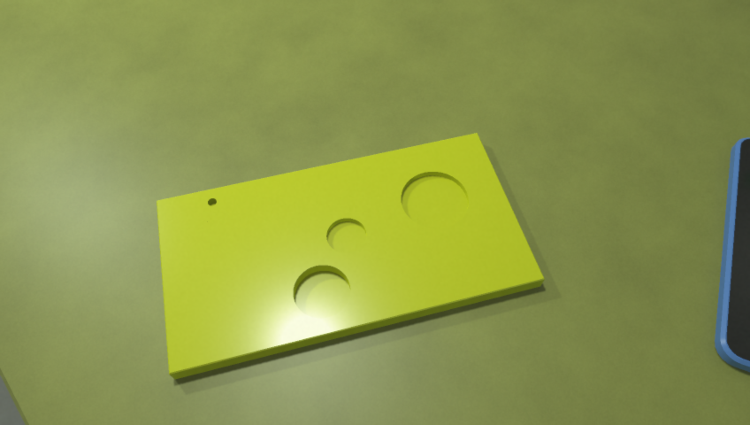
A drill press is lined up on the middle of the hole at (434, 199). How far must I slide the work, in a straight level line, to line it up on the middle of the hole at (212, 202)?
12.0 cm.
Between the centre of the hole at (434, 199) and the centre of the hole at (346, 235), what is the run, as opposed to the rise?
5.2 cm.
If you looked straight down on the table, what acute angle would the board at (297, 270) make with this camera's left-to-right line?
15°.
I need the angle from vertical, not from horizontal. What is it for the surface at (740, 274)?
90°.
